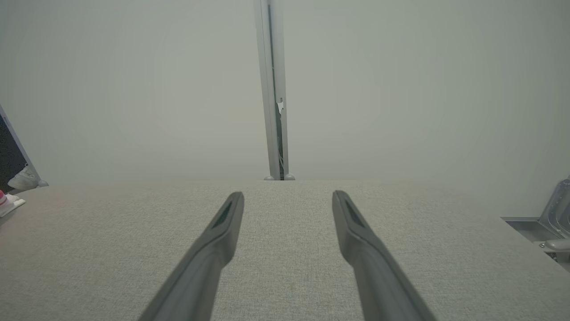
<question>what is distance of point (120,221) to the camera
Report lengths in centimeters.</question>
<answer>34.9 cm</answer>
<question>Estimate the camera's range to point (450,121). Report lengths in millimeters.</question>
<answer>657 mm</answer>
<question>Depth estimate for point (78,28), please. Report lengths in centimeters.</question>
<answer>61.9 cm</answer>
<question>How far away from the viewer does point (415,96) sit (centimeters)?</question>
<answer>63.8 cm</answer>
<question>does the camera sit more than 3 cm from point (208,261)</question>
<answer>Yes</answer>
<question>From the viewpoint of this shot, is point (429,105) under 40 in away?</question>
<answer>Yes</answer>
